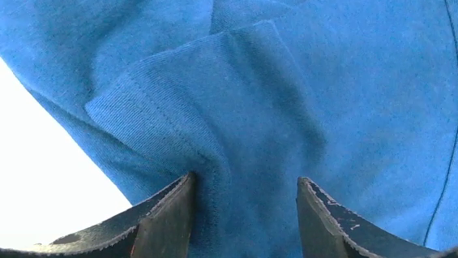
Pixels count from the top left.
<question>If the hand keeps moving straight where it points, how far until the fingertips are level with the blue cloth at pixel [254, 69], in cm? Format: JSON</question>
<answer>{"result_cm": 4}</answer>
